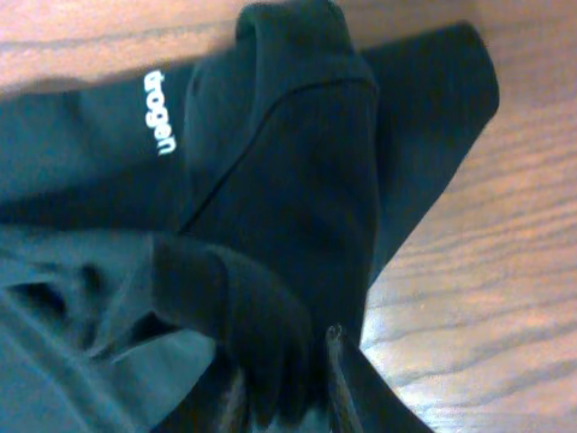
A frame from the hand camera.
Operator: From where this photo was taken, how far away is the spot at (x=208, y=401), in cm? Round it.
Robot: The spot at (x=208, y=401) is at a depth of 6 cm.
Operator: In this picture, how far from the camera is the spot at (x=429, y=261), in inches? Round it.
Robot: From where the picture was taken, the spot at (x=429, y=261) is about 8 in away.
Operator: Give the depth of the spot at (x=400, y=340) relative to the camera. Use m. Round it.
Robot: The spot at (x=400, y=340) has a depth from the camera of 0.21 m.
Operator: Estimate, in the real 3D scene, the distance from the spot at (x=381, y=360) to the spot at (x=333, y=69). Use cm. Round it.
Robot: Between the spot at (x=381, y=360) and the spot at (x=333, y=69), the distance is 15 cm.
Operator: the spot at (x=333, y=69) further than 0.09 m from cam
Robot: yes
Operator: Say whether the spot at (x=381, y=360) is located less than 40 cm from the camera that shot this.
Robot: yes
